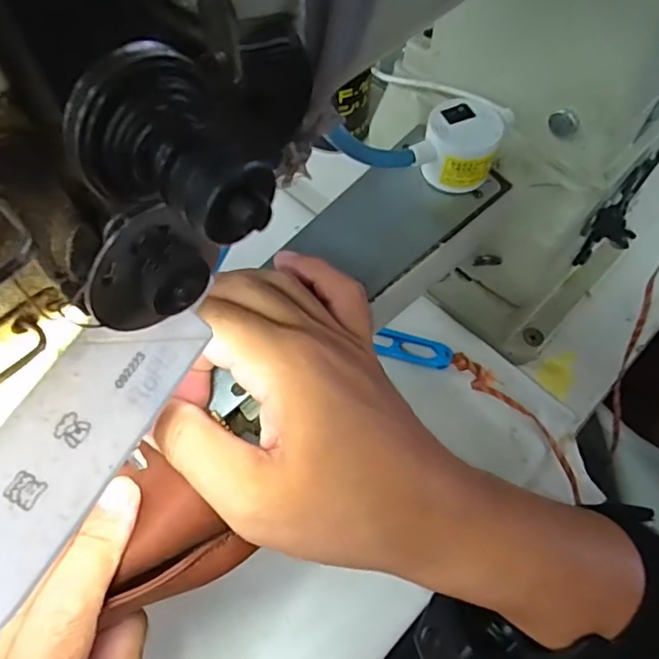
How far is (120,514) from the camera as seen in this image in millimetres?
205

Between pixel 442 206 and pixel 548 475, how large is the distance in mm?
198

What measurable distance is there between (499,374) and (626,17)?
22.0 centimetres

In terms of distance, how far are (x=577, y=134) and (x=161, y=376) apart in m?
0.253

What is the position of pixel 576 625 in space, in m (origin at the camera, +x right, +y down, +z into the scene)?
(0.090, 0.108, 0.202)

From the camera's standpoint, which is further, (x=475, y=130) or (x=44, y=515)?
(x=475, y=130)

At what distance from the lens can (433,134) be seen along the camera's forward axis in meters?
0.273

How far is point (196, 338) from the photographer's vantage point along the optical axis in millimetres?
126

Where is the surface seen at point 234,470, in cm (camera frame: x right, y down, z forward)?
(-3.2, 4.8, 18.8)

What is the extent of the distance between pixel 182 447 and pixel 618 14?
251mm

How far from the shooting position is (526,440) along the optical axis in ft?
1.195

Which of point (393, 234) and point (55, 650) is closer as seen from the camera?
point (55, 650)

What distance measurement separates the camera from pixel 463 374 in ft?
1.242

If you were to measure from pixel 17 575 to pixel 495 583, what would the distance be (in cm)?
15.4

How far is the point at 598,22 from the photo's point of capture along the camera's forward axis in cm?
24.4

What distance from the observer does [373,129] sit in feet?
1.178

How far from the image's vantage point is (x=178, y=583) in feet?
0.702

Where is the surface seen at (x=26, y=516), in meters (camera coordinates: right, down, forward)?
(-0.055, 0.034, 0.100)

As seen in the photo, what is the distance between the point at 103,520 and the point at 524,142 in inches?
10.71

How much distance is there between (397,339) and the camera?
0.397m

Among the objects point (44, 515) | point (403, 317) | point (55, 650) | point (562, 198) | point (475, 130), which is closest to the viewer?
point (44, 515)

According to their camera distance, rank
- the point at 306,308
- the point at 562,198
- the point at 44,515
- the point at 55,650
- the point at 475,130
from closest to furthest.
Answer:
1. the point at 44,515
2. the point at 55,650
3. the point at 306,308
4. the point at 475,130
5. the point at 562,198

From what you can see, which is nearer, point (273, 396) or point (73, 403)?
point (73, 403)
